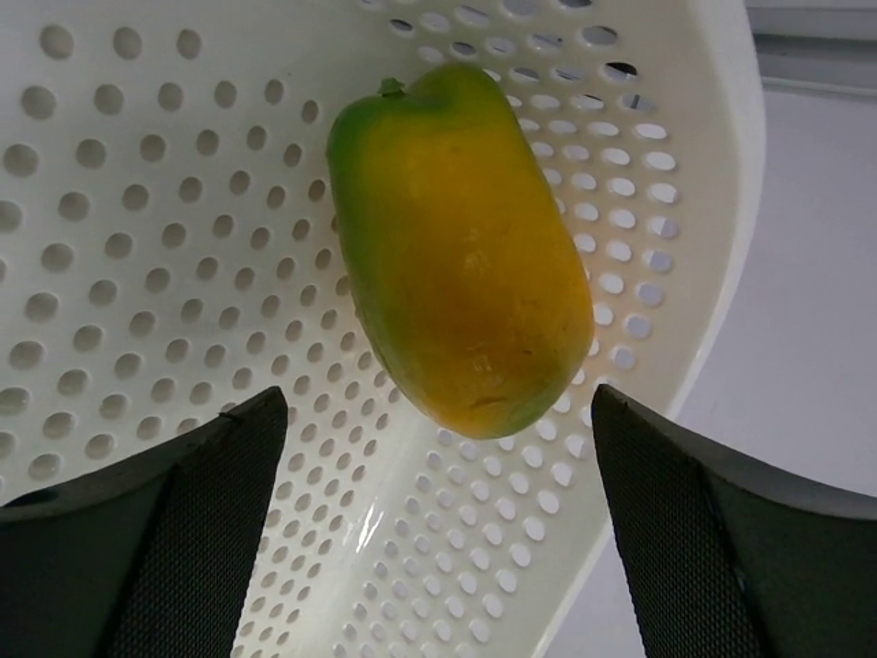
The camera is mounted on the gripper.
[request] Say the depth of the mango near <470, 291>.
[reply] approx. 12.6 centimetres
[request] Whats the length of the mango near <470, 291>
[reply] approx. 9.7 centimetres
[request] For a two-finger grasp, how wide is the mango near <470, 291>?
[reply] approx. 5.7 centimetres
